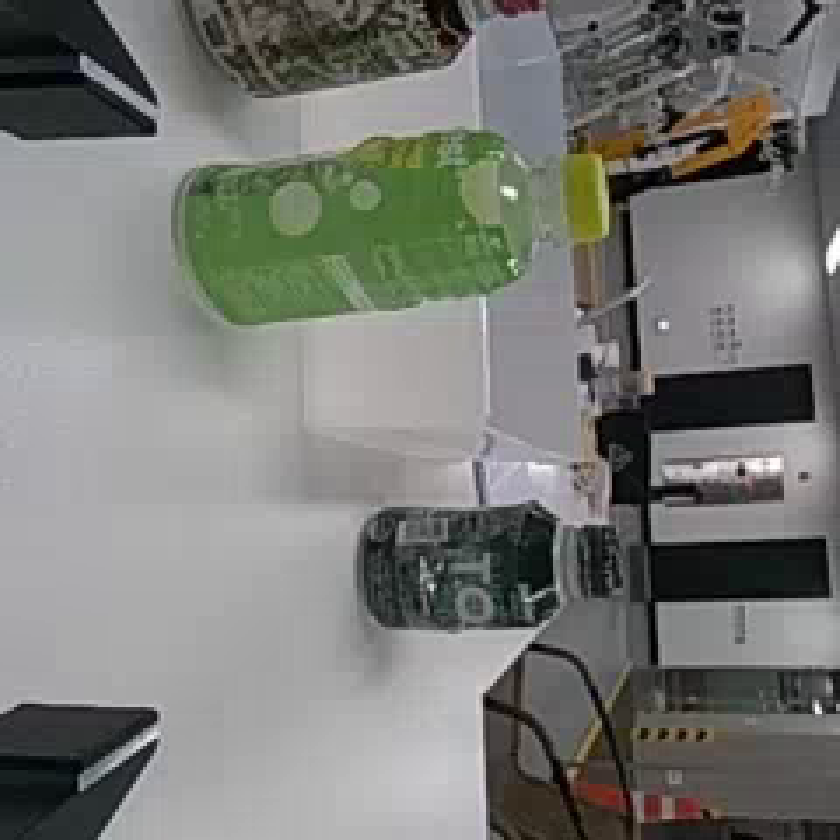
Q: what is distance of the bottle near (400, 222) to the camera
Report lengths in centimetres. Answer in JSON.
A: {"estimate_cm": 25.4}
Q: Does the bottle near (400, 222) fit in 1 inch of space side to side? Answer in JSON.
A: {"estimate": false}
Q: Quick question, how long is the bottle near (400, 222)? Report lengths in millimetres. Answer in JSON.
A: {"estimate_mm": 154}
